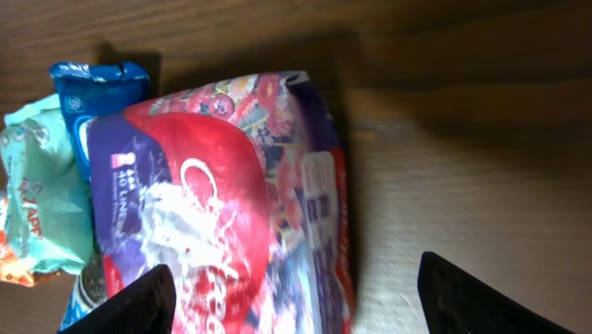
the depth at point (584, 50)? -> 12.4 centimeters
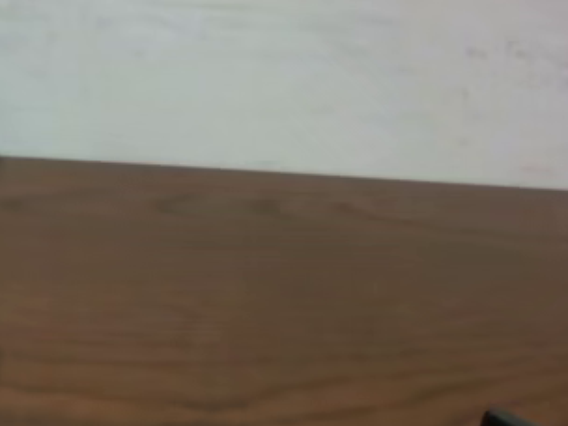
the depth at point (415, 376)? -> 37.5 centimeters
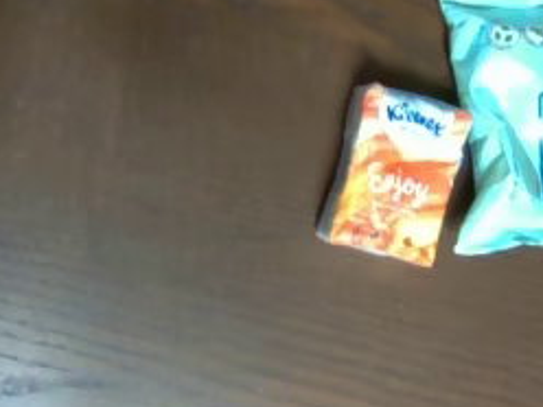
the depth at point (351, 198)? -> 31.5 centimeters
